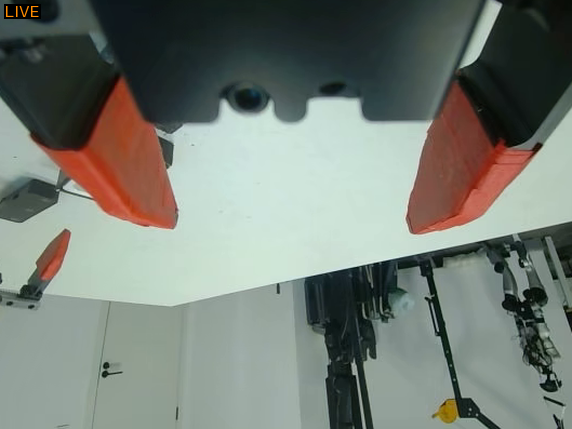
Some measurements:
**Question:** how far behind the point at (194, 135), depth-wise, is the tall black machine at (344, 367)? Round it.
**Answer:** 151 cm.

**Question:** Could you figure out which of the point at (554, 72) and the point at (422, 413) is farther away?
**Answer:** The point at (422, 413).

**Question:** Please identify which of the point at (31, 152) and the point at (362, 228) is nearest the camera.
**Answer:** The point at (31, 152).

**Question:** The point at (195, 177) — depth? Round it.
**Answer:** 33 cm.

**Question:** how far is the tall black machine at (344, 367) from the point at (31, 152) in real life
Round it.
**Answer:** 180 cm.

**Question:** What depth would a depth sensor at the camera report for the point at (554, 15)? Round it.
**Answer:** 6 cm.

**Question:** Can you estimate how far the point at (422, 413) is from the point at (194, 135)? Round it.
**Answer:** 327 cm.

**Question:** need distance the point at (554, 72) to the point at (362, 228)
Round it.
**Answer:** 43 cm.

